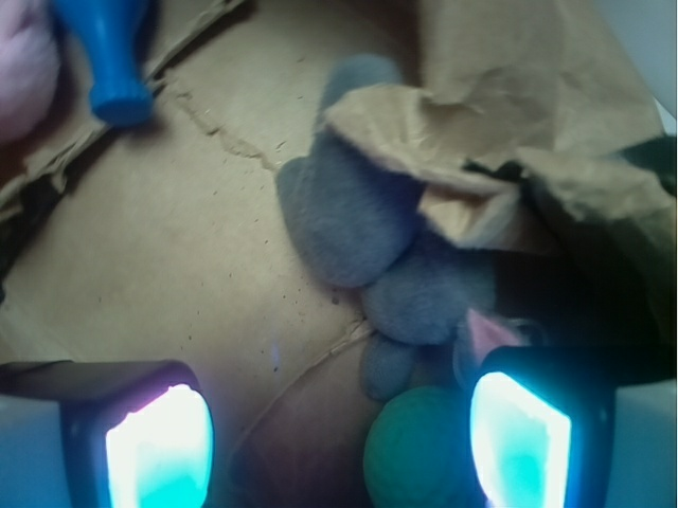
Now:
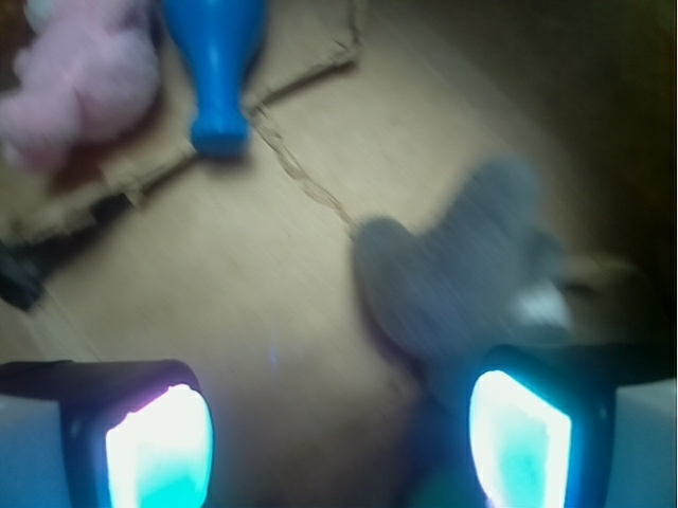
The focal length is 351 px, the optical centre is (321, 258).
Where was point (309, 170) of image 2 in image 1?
[224, 124]
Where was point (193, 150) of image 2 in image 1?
[102, 125]
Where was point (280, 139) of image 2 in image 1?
[188, 98]
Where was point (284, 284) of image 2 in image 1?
[218, 240]
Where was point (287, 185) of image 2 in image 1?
[205, 143]
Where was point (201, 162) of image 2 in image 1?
[119, 136]
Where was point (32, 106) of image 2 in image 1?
out of view
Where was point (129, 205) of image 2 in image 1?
[57, 192]
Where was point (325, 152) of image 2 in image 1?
[237, 103]
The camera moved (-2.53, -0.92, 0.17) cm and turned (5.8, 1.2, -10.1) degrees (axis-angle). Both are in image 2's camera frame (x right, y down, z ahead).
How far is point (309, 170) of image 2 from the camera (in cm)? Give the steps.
In image 1: (224, 124)
Lens distortion: small
With the camera's turn undone = (224, 124) rotated by (-5.8, -1.2, 10.1) degrees = (241, 148)
Parallax in x = 241 - 309 = -68 px
Pixels from centre = 241 - 321 = -80 px
Depth = (focal length * move right - pixels from centre * move ahead) / parallax = (351 * (-2.53) - (-80) * 0.17) / (-68) = (-888.03 - (-13.6)) / (-68) = -874.43 / (-68) = 12.9 cm
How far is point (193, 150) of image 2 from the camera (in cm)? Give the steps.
In image 1: (102, 125)
Lens distortion: too large to triangulate
Estimated depth: about 11.6 cm
